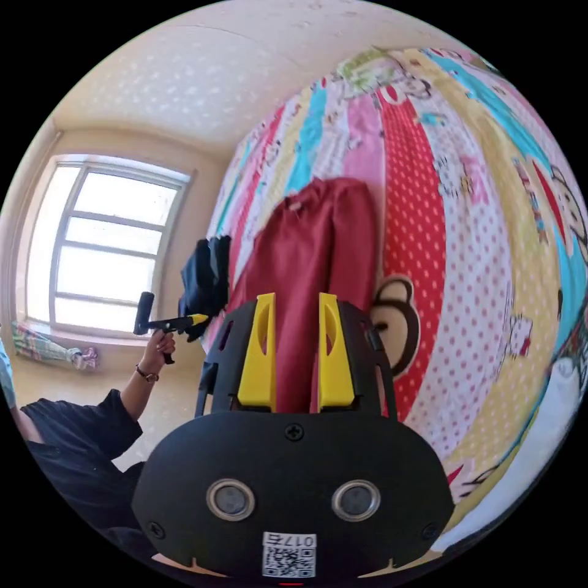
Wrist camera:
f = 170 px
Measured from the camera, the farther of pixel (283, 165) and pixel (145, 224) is pixel (145, 224).
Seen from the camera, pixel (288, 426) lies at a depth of 47 mm.
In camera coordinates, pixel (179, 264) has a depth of 1418 mm.
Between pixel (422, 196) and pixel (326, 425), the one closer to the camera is pixel (326, 425).
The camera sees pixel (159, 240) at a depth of 1336 mm.
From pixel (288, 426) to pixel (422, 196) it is 344 mm.
